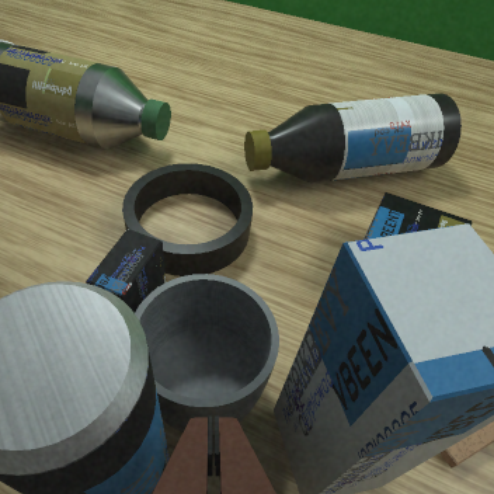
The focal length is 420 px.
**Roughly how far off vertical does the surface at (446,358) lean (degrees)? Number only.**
90

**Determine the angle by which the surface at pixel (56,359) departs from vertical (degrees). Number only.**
90

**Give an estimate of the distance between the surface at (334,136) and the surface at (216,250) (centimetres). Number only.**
12.6

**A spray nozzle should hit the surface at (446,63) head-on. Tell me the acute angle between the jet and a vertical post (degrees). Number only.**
0

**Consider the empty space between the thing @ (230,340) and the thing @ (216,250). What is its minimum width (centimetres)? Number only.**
4.0

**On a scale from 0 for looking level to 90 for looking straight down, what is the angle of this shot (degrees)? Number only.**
48

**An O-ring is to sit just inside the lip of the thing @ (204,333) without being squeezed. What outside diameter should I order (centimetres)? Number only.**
6.5

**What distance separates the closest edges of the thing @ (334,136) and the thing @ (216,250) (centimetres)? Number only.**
1.8

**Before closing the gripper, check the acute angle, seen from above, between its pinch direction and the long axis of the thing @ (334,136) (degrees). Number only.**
12

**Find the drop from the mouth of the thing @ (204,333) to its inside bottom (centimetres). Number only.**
4.6

